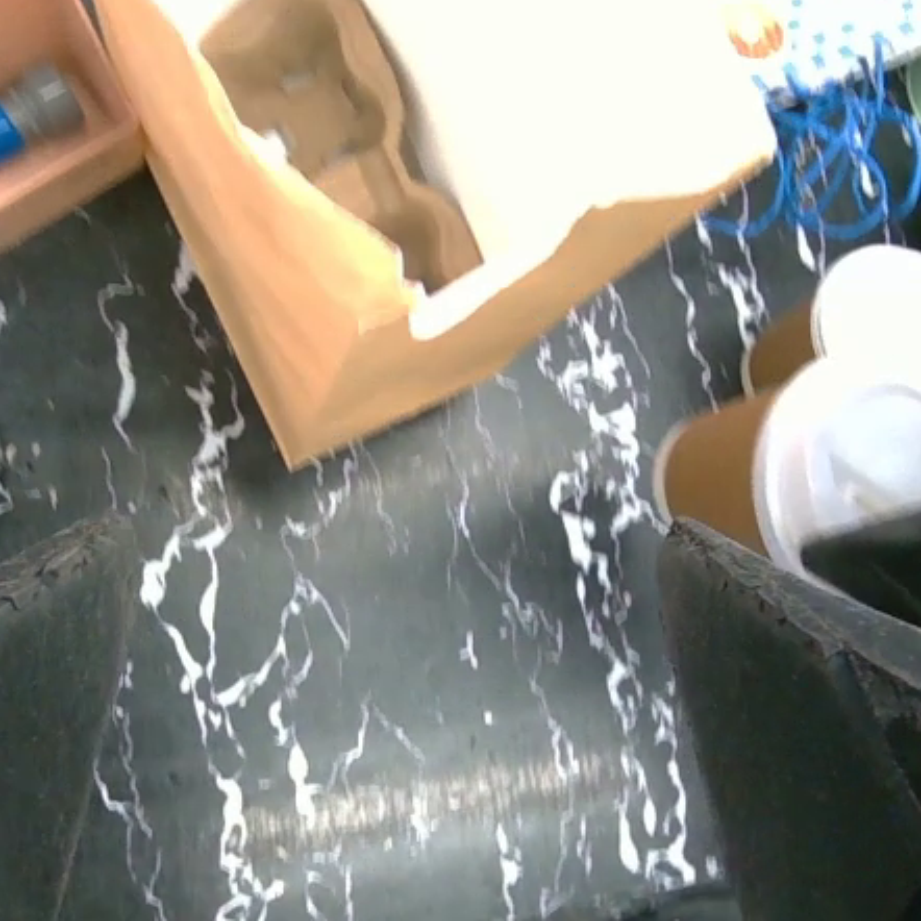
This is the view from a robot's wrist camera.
if the hand moves 5 inches straight ahead, does it still fall short of the white lid located at (894, 311)
1: Yes
2: No
1
how far is the white lid located at (894, 311) off the gripper centerline, left or right?
1: left: 9.4 inches
2: right: 9.4 inches
2
